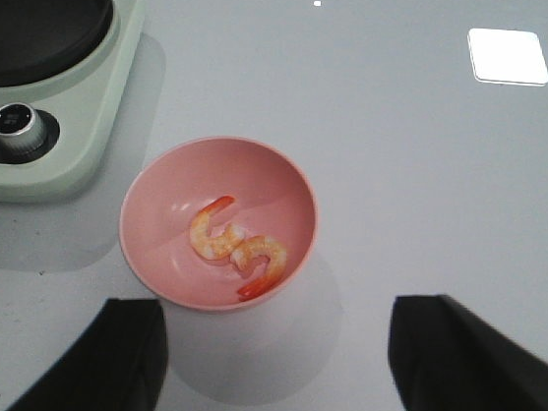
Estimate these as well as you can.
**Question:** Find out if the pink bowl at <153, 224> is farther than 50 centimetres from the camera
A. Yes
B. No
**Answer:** B. No

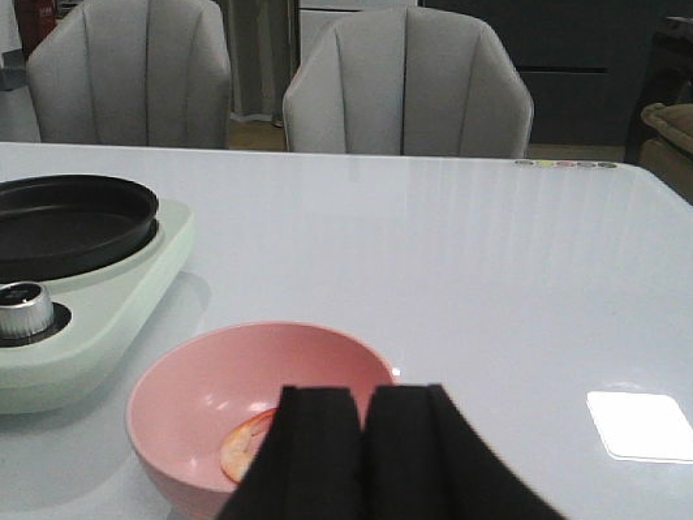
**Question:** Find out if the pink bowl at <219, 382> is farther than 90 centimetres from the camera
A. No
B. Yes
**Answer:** A. No

